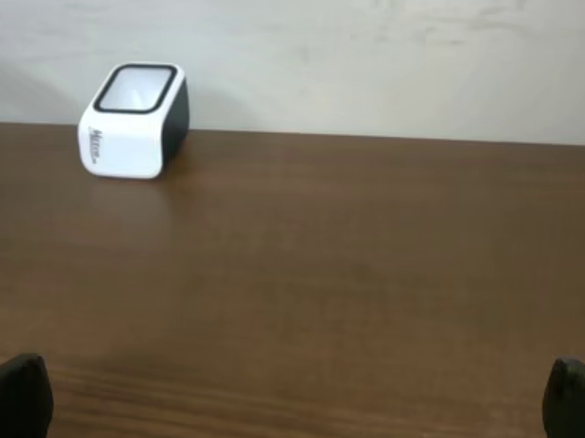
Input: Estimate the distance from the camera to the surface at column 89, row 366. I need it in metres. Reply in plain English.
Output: About 0.319m from the camera.
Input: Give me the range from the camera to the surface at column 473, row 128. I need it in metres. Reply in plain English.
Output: Around 0.603m.
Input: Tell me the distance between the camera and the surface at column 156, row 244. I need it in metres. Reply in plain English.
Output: Its depth is about 0.430m.
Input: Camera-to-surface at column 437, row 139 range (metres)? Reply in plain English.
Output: Roughly 0.612m.
